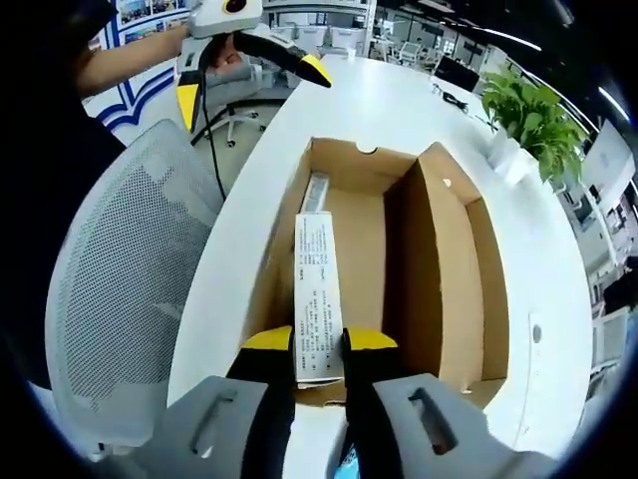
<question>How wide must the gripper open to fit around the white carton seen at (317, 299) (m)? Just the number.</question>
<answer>0.027</answer>
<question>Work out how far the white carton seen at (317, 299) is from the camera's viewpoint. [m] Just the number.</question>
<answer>0.123</answer>
